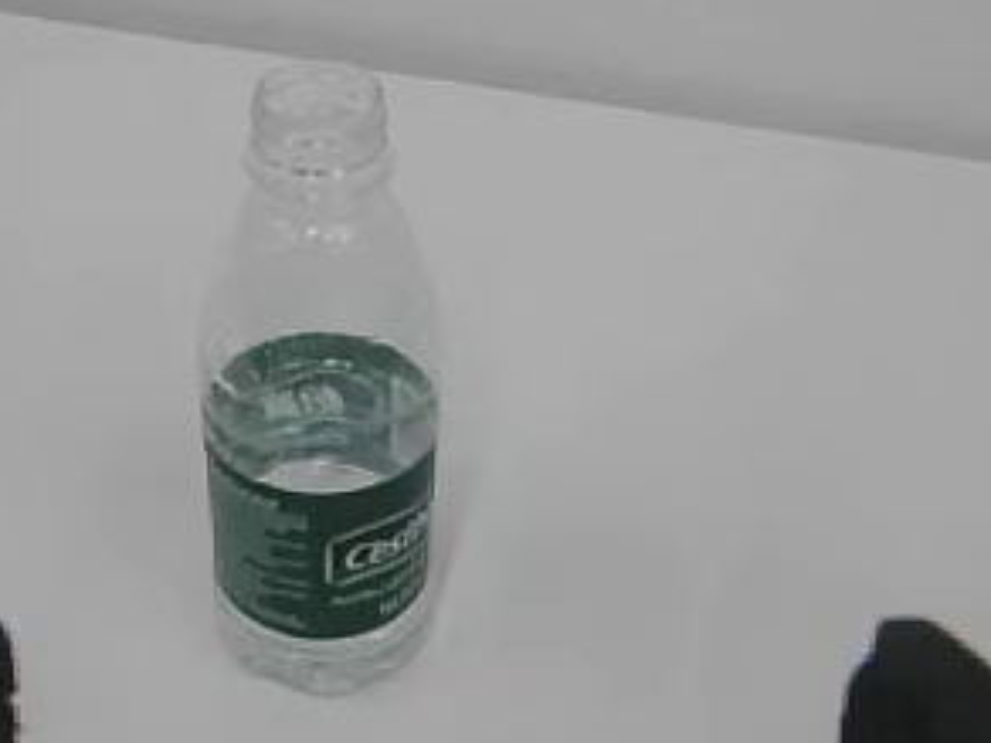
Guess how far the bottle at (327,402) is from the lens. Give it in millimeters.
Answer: Depth: 387 mm.
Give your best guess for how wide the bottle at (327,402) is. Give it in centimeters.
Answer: Approximately 5.7 cm.
